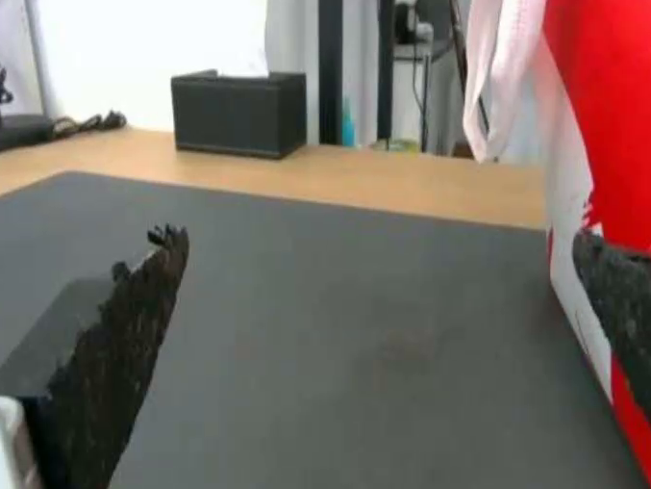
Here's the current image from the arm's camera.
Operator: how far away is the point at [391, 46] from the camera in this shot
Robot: It's 1.47 meters away.
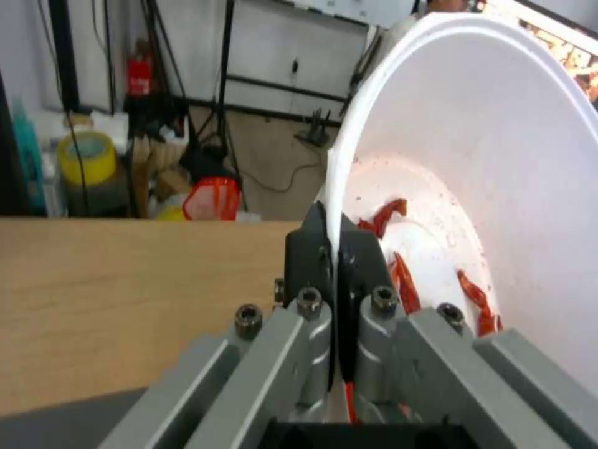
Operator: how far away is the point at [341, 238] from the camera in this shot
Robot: It's 0.12 meters away.
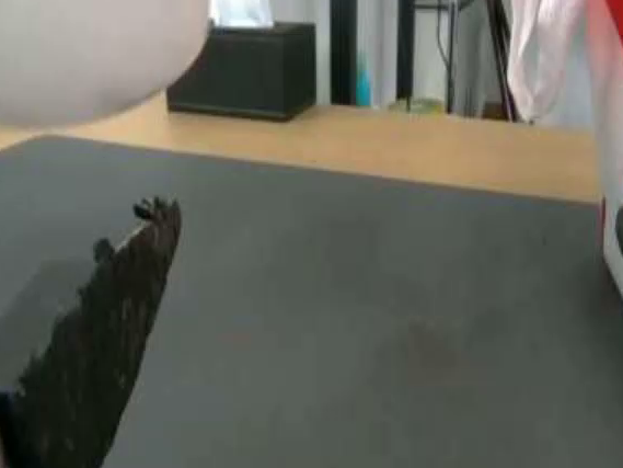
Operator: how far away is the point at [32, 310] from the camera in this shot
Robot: It's 0.09 meters away.
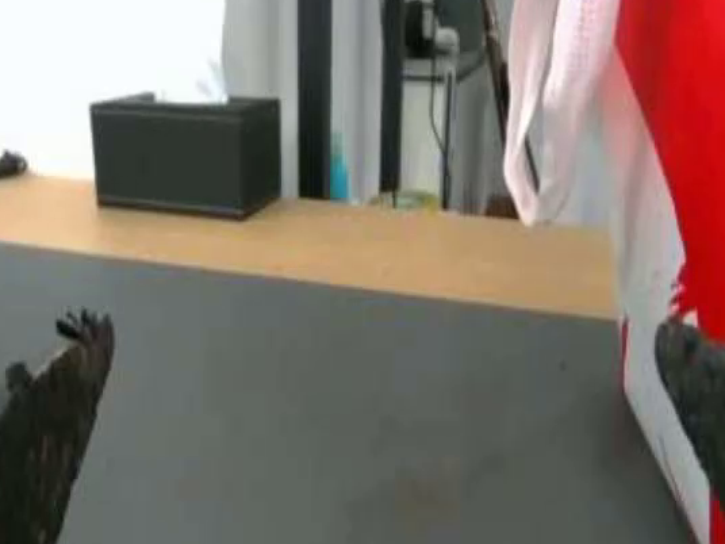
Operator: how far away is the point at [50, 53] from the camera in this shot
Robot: It's 0.93 meters away.
